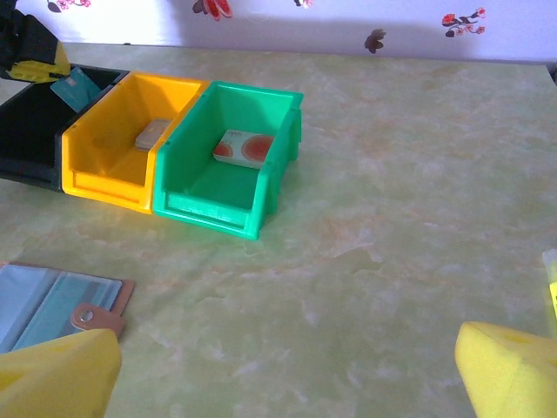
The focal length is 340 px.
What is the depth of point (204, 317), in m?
0.32
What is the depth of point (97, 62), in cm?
63.8
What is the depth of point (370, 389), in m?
0.28
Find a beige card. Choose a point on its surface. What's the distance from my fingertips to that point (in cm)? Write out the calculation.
Where the fingertips would meet: at (287, 342), depth ≈ 9.3 cm
Beige card: at (152, 132), depth ≈ 47.0 cm
Ahead = object depth − fingertip depth = 47.0 − 9.3 = 37.7 cm
Right of the fingertips ≈ -18.0 cm
Down from the fingertips ≈ -14.3 cm
Straight-line distance = √(ahead² + right² + down²) = √(37.7² + (-18.0)² + (-14.3)²) = 44.2 cm
